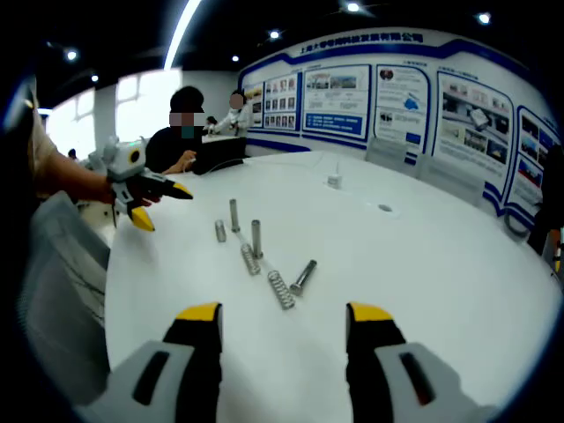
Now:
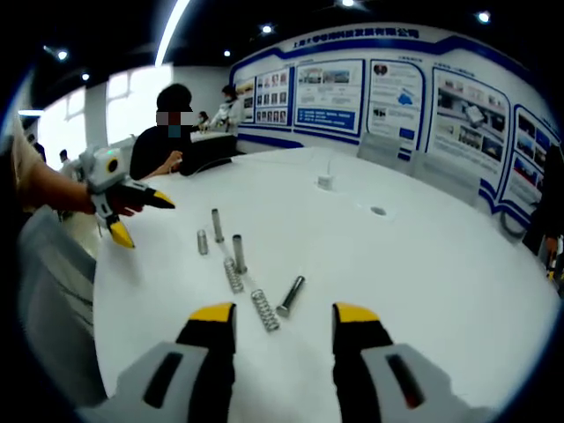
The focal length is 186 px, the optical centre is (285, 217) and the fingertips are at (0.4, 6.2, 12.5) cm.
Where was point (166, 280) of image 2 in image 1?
[183, 264]
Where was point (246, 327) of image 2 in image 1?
[261, 306]
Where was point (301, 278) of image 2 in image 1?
[313, 262]
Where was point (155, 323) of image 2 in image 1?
[167, 305]
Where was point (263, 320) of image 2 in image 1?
[278, 298]
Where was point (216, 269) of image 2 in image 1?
[233, 255]
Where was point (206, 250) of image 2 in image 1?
[224, 238]
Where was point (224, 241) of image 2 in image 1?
[240, 230]
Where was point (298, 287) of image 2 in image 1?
[310, 270]
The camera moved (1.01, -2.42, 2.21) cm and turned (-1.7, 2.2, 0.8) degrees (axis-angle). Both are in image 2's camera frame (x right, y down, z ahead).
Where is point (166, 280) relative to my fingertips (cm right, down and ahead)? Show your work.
In image 1: (183, 264)
Lens distortion: too large to triangulate
Depth ≈ 20.9 cm
Right of the camera ≈ -16.6 cm
Down from the camera ≈ 8.8 cm
From the fingertips = (right, down, depth) − fingertips = (-16.6, 8.8, 20.9) − (0.4, 6.2, 12.5) = (-17.0, 2.6, 8.4) cm
Would closing now pinch that exact spot? no
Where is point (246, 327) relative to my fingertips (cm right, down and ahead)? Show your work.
In image 1: (261, 306)
Lens distortion: too large to triangulate
Depth ≈ 17.1 cm
Right of the camera ≈ -4.2 cm
Down from the camera ≈ 11.8 cm
From the fingertips = (right, down, depth) − fingertips = (-4.2, 11.8, 17.1) − (0.4, 6.2, 12.5) = (-4.6, 5.6, 4.6) cm
Would closing now pinch that exact spot? no
